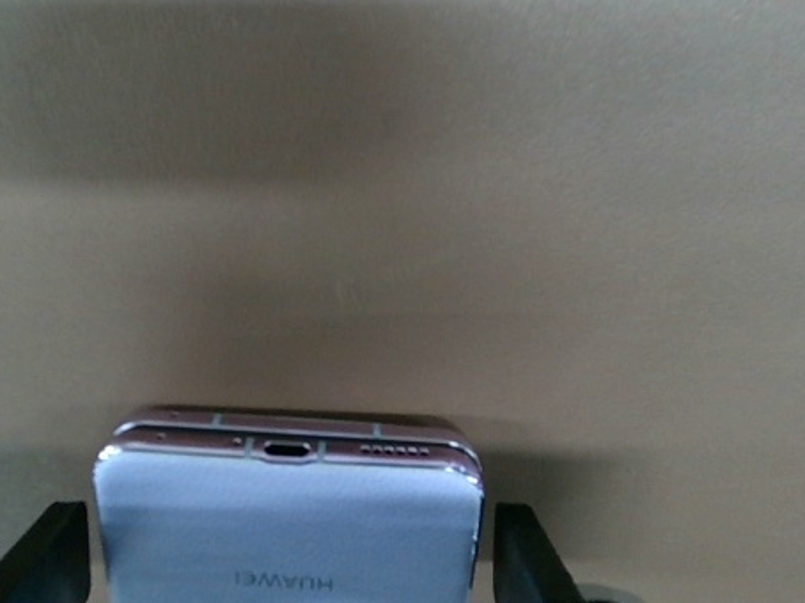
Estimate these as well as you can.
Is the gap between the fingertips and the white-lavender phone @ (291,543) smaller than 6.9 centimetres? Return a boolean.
true
